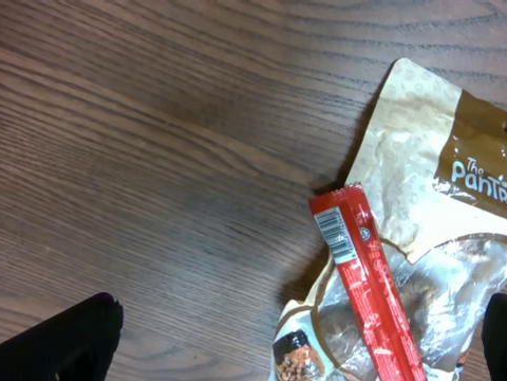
Would the centre of the photo get closer to the beige snack pouch if the beige snack pouch were nudged slightly leftward?
[A] no
[B] yes
[B]
If I rotate the picture 270 degrees clockwise, is the gripper below or above the beige snack pouch?
[A] below
[B] above
[A]
